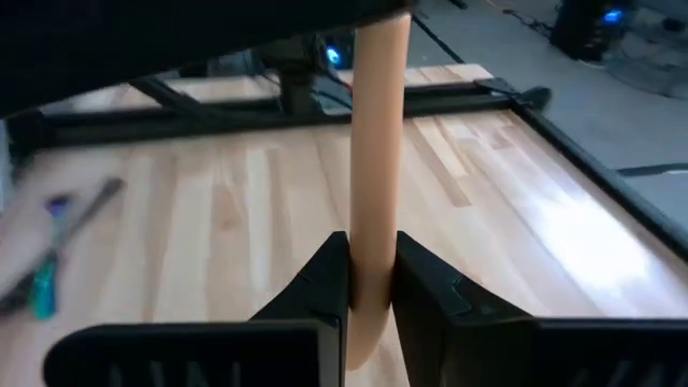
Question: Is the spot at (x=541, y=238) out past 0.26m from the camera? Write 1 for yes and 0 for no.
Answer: 1

